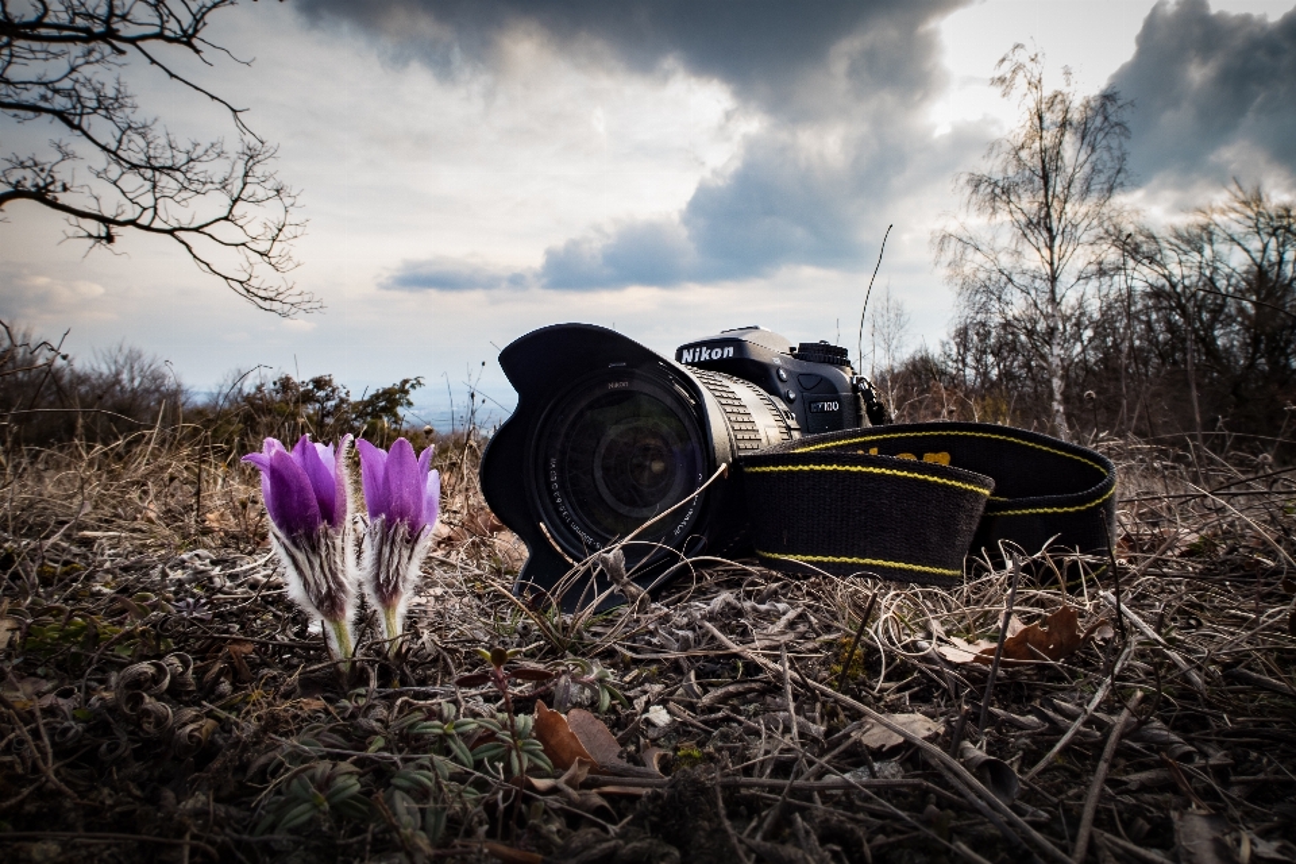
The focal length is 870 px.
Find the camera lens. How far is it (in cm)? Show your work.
Pixel: (620, 456)
Edge pixels: (573, 532), (667, 381)
Apparent size = sqrt((667 - 573)^2 + (532 - 381)^2) = 178 px
Actual size ≈ 8.0 cm
Distance from the camera = focal length * actual size / apparent size = 870 * 8.0 / 178 = 39.1 cm
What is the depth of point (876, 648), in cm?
28.3
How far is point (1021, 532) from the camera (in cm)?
39.8
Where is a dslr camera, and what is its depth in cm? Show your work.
Pixel: (651, 446)
Edge pixels: (489, 502), (849, 365)
Apparent size = sqrt((849 - 489)^2 + (502 - 365)^2) = 385 px
Actual size ≈ 17.4 cm
Distance from the camera = focal length * actual size / apparent size = 870 * 17.4 / 385 = 39.3 cm
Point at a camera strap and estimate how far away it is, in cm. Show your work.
Pixel: (922, 498)
Edge pixels: (747, 506), (1114, 490)
Apparent size = sqrt((1114 - 747)^2 + (506 - 490)^2) = 367 px
Actual size ≈ 15.7 cm
Distance from the camera = focal length * actual size / apparent size = 870 * 15.7 / 367 = 37.2 cm
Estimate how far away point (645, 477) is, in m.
0.381
